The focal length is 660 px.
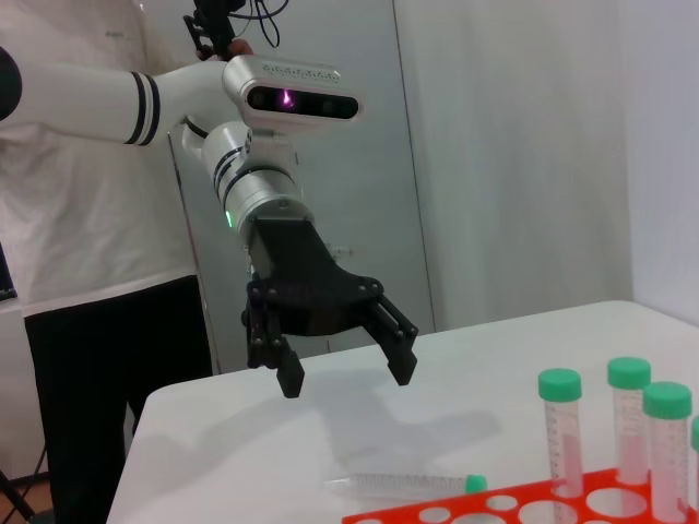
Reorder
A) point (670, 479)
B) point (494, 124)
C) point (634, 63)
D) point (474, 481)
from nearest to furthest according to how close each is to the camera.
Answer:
1. point (670, 479)
2. point (474, 481)
3. point (634, 63)
4. point (494, 124)

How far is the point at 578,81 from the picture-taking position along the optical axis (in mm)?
1134

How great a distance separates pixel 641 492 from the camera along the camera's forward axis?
0.377 metres

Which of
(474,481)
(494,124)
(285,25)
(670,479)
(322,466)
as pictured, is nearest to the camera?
(670,479)

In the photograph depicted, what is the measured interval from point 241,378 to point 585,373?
14.90 inches

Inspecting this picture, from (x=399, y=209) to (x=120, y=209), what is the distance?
1193 millimetres

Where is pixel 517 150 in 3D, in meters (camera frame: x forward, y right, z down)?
(1.401, 0.338, -0.241)

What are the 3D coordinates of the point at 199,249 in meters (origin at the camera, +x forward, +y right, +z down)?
(2.002, -0.476, -0.044)

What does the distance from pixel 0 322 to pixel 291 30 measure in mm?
1212

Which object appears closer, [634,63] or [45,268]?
[634,63]

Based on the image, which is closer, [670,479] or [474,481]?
[670,479]

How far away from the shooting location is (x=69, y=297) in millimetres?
1041

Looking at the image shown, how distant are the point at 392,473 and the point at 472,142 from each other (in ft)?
3.987

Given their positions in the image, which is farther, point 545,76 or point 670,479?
point 545,76

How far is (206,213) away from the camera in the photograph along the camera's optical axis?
1.982 metres

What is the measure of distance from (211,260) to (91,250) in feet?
3.164

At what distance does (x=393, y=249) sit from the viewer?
85.02 inches

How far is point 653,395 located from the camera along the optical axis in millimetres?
332

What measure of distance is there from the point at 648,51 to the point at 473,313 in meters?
1.138

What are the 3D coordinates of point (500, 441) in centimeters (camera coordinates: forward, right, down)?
(55.9, 12.1, 15.0)

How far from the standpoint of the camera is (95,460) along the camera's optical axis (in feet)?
3.611

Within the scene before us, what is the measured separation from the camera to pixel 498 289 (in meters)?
1.629

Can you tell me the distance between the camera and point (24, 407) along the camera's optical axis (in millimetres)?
2026
